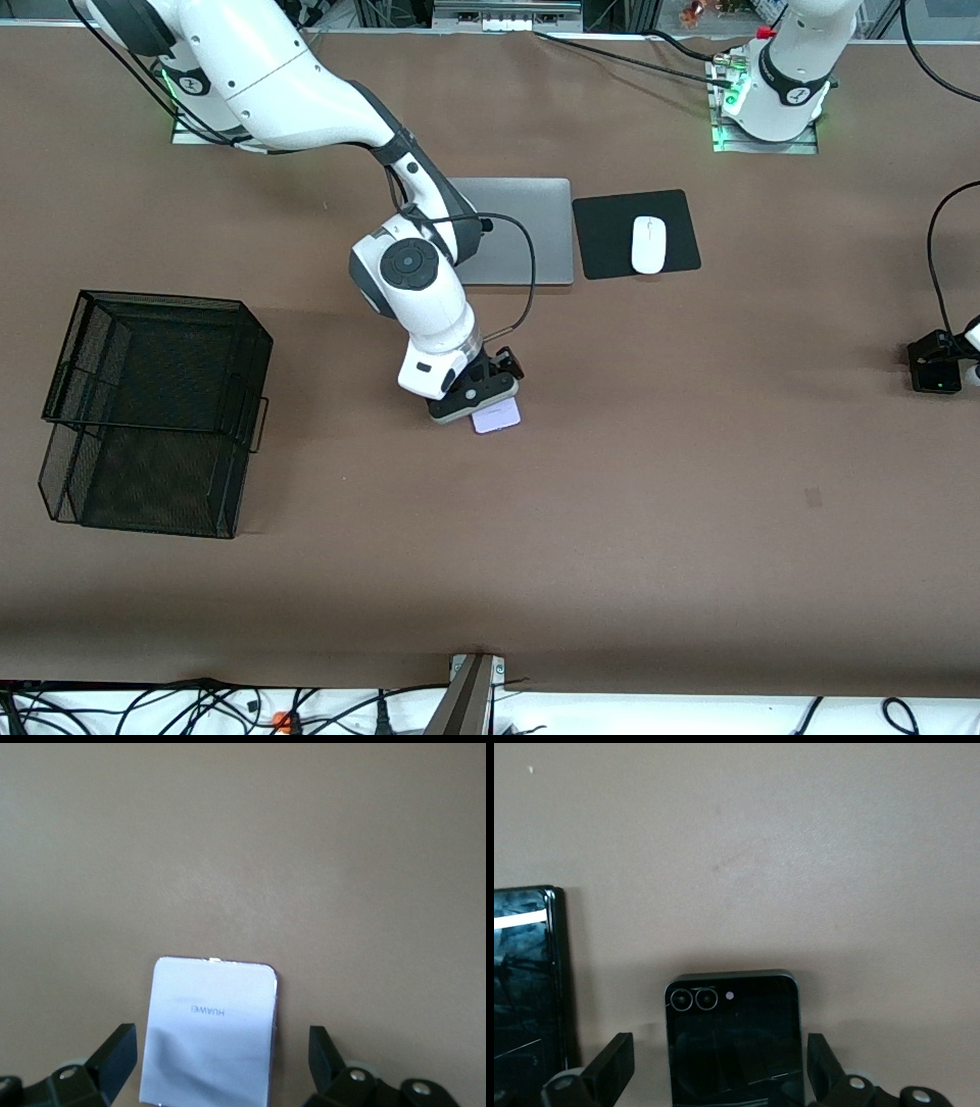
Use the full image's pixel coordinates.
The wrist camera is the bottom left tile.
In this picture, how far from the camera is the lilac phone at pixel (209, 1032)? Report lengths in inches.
Roughly 6.8 inches.

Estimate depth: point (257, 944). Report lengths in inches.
7.4 inches, roughly.

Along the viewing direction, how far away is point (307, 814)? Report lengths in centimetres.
Roughly 19.7 centimetres from the viewpoint.

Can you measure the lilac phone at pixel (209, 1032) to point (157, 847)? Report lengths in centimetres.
I'd say 13.1 centimetres.

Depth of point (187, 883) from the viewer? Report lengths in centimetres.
Somewhere near 20.1 centimetres.

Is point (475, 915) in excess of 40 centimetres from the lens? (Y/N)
N

